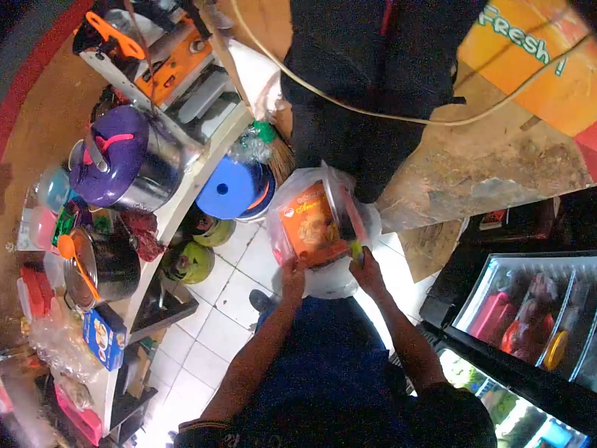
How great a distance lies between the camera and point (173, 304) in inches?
43.97

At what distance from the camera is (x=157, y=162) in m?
0.540

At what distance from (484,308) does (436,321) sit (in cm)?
28.5

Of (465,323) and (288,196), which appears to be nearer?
(288,196)

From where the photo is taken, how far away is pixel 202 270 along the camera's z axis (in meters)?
1.189

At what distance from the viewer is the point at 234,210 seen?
0.789 m

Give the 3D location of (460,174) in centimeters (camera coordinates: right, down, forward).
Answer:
(34.7, -11.1, 39.5)

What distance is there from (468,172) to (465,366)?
93.4cm

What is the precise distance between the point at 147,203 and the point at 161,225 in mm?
102

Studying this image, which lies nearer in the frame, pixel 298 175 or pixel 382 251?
pixel 298 175

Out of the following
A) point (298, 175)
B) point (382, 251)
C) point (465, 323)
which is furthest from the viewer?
point (382, 251)

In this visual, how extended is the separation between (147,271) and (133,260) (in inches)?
2.36

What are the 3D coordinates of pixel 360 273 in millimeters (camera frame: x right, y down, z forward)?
(150, 118, 531)

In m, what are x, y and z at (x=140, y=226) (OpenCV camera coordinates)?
(-0.487, 0.002, 0.586)

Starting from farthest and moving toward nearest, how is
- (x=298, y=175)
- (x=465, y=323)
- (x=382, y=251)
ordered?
(x=382, y=251)
(x=465, y=323)
(x=298, y=175)

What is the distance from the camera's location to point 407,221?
84.3 centimetres

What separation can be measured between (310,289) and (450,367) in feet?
2.938

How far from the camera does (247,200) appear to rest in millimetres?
796

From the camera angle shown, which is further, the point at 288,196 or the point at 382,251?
the point at 382,251

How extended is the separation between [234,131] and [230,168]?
129 mm

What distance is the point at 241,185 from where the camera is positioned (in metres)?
0.767

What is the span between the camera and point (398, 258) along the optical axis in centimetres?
127.9

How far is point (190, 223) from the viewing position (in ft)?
3.476
